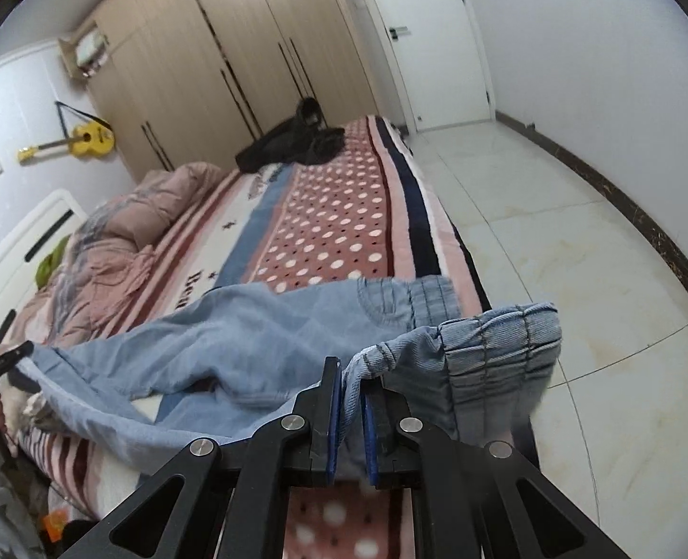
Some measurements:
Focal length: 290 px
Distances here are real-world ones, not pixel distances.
The straight-line distance between pixel column 176, row 137 and pixel column 296, row 323 is two hundred twenty-five centimetres.
Pixel column 569, row 364 is at a depth of sixty-three centimetres.
The z-distance from the camera to pixel column 349, row 58 is one hundred forty-nine centimetres.
Comparing how far pixel column 567, row 463 and pixel column 296, row 323 are from the camera, the farther is pixel column 567, row 463.
